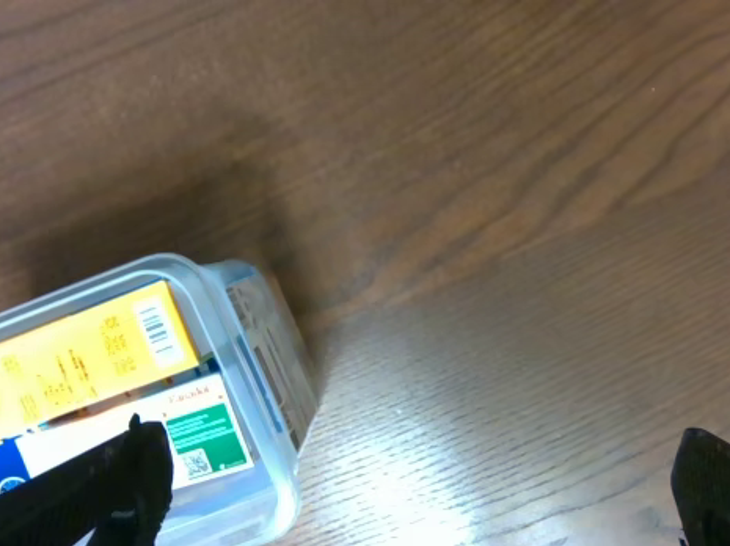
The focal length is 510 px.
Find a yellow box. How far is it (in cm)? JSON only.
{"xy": [116, 345], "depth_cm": 21.8}
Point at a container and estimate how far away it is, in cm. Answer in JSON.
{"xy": [234, 510], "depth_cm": 25.7}
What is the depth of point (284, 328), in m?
0.29
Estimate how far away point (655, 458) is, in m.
0.31
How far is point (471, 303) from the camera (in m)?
0.30
